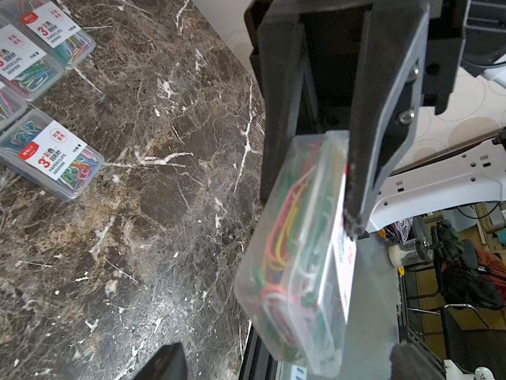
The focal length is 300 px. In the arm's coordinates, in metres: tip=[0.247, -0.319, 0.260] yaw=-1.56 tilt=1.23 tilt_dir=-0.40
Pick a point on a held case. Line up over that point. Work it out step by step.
Held case: pixel (292, 275)
Going straight down, the gripper lands at: (286, 358)
Offset right in the picture ≈ -0.023 m (measured parallel to the ground, though from here the point appears right of the landing spot)
Offset up in the picture ≈ 0.015 m
Picture right, in the arm's axes = (cos(yaw), sin(yaw)) = (cos(-1.56), sin(-1.56)) = (0.011, -1.000)
Picture up, in the arm's axes = (-sin(yaw), cos(yaw)) = (1.000, 0.011)
Move = offset right × picture right + offset up × picture up = -0.023 × (0.011, -1.000) + 0.015 × (1.000, 0.011) = (0.015, 0.023) m
Target = tip + move = (0.247, -0.319) + (0.015, 0.023) = (0.262, -0.296) m
Length of the move = √(0.015² + 0.023²) = 0.027 m
Lined up already (within 0.02 m)? 0.027 ≥ 0.02, so no
